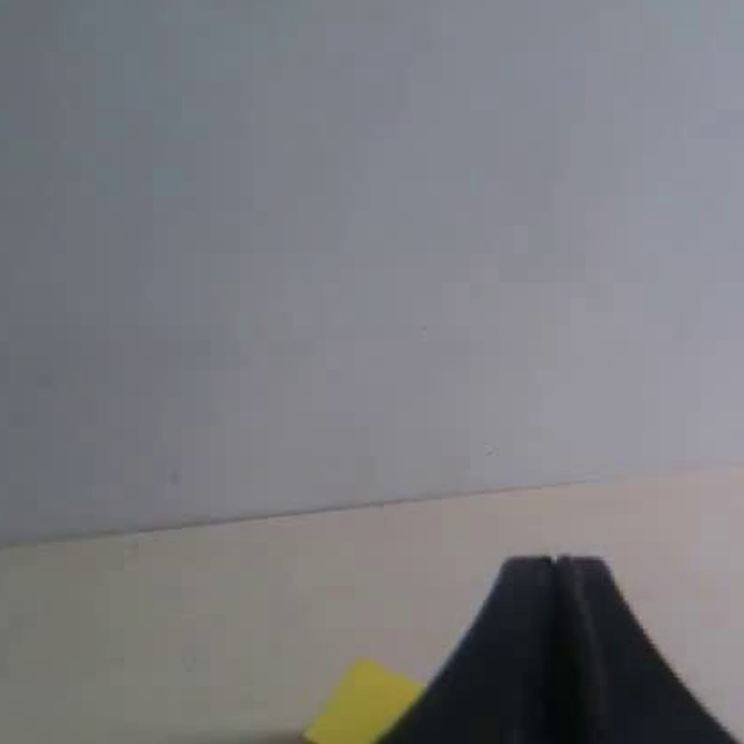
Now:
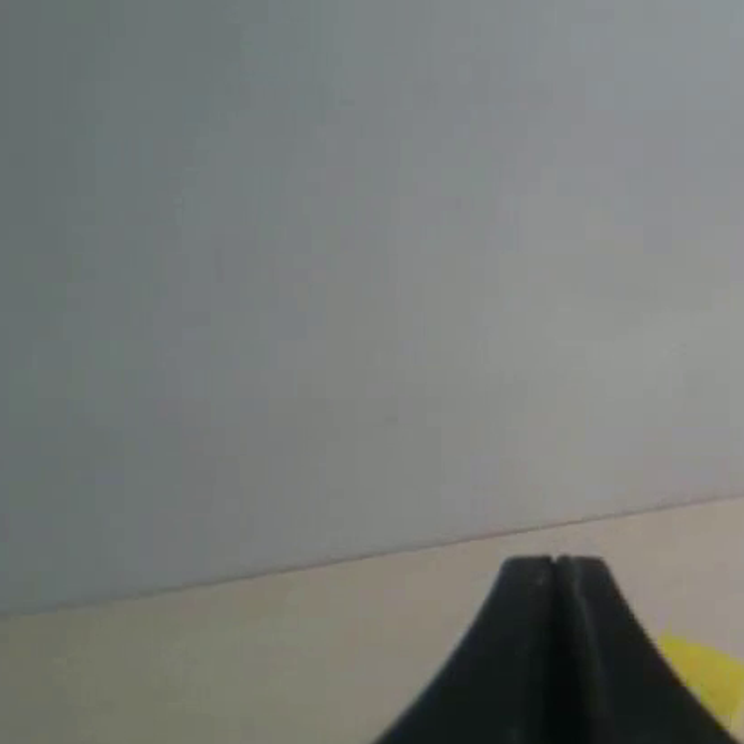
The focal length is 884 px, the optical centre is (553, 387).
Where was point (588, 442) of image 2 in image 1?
[302, 440]
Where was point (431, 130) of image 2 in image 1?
[134, 40]
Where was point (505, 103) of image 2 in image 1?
[237, 28]
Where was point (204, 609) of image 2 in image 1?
out of view
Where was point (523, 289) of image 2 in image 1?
[239, 256]
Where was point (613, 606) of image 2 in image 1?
on the gripper
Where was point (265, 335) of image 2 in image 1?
out of view
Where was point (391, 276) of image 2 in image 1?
[61, 214]
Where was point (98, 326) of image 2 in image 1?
out of view
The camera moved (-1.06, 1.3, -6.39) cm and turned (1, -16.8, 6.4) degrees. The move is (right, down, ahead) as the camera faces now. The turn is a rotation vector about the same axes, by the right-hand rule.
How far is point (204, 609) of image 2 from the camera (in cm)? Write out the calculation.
In image 1: out of view, so can't triangulate
Estimated depth ≈ 64.4 cm
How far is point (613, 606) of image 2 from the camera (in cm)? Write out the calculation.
In image 1: it moves with the camera, so can't triangulate
Estimated depth ≈ 10.0 cm
